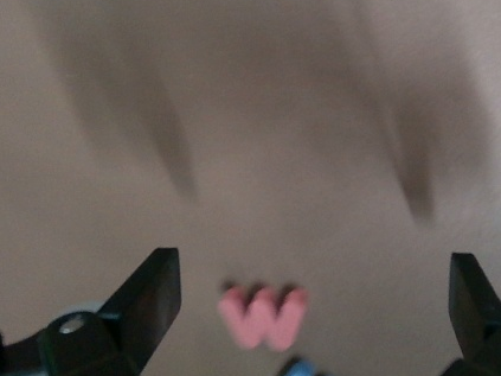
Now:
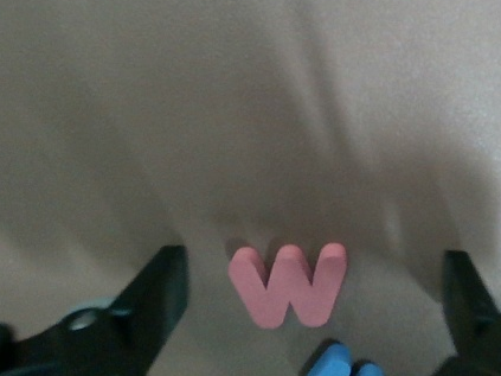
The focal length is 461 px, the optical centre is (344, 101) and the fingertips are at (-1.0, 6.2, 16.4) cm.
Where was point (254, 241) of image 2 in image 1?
[240, 282]
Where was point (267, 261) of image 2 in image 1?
[248, 299]
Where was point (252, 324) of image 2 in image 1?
[233, 346]
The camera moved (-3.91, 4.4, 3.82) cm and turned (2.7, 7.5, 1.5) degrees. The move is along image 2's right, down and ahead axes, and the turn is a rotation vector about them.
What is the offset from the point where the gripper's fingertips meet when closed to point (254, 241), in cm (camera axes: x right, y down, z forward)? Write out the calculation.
Match in image 1: (240, 282)
Lens distortion: small
With the camera's turn undone = (240, 282) rotated by (-2.7, -7.5, -1.5) degrees = (177, 319)
Shift in y = 319 - 241 = 78 px
Pixels from centre = 319 - 101 = 218 px
Depth = (focal length × move down - pixels from centre × move ahead) / shift = (461 × 4.4 - 218 × 3.82) / 78 = (2028.4 - 832.76) / 78 = 1195.64 / 78 = 15.3 cm
Right of the camera = (x - centre x) × depth / focal length = (254 - 344) × 15.3 / 461 = -3.0 cm
Down from the camera = (y - centre y) × depth / focal length = (241 - 101) × 15.3 / 461 = 4.6 cm
Offset = (right, down, depth) - fingertips = (-3.0, 4.6, 15.3) - (-1.0, 6.2, 16.4) = (-2.0, -1.6, -1.1) cm
Would closing now pinch that exact spot? maybe
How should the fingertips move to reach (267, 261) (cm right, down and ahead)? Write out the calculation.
Match in image 1: (248, 299)
Lens distortion: small
With the camera's turn undone = (248, 299) rotated by (-2.7, -7.5, -1.5) degrees = (186, 337)
Shift in x = 186 - 267 = -81 px
Pixels from centre = 186 - 344 = -158 px
Depth = (focal length × move right - pixels from centre × move ahead) / shift = (461 × (-3.91) - (-158) × 3.82) / (-81) = (-1802.51 - (-603.56)) / (-81) = -1198.95 / (-81) = 14.8 cm
Right of the camera = (x - centre x) × depth / focal length = (267 - 344) × 14.8 / 461 = -2.5 cm
Down from the camera = (y - centre y) × depth / focal length = (261 - 101) × 14.8 / 461 = 5.1 cm
Offset = (right, down, depth) - fingertips = (-2.5, 5.1, 14.8) - (-1.0, 6.2, 16.4) = (-1.5, -1.1, -1.6) cm
Would closing now pinch that exact spot? maybe
